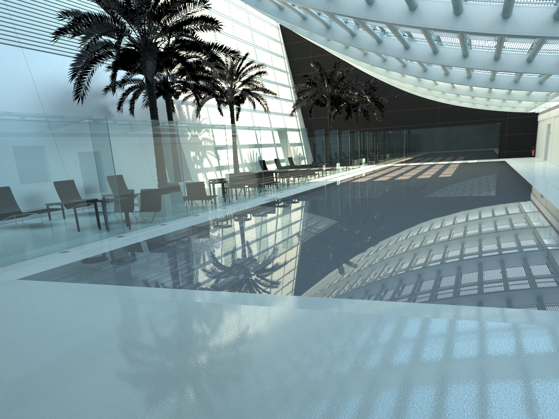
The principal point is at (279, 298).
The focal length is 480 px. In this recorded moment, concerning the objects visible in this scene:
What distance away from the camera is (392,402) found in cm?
327

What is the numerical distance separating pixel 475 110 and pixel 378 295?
37.7 metres

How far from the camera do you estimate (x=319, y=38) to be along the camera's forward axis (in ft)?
74.0

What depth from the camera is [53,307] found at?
19.4ft

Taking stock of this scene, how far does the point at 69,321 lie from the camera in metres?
5.36

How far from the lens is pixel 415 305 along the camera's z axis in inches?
209

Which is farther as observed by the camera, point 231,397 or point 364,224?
point 364,224

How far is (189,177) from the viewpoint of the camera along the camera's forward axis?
14.0 metres

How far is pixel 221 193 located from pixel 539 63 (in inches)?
422

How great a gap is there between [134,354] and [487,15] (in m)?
10.2

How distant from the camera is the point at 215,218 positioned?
44.4 feet

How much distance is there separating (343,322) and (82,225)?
7.55 metres

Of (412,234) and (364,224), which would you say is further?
(364,224)

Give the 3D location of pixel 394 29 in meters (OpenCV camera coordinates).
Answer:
(3.18, -7.45, 13.19)

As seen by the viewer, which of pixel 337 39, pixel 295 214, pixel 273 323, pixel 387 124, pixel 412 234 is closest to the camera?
pixel 273 323

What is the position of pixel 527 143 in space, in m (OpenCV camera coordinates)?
(19.14, -11.95, 36.71)

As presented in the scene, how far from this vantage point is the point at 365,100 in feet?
119

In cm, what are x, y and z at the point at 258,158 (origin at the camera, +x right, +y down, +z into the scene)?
(-81, -537, 1829)

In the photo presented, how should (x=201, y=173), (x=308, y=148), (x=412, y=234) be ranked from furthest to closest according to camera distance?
(x=308, y=148) → (x=201, y=173) → (x=412, y=234)

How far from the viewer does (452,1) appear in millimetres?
9228

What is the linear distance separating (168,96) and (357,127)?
71.4ft

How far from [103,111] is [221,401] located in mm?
19793

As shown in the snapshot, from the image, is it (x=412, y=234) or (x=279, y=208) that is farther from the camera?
(x=279, y=208)
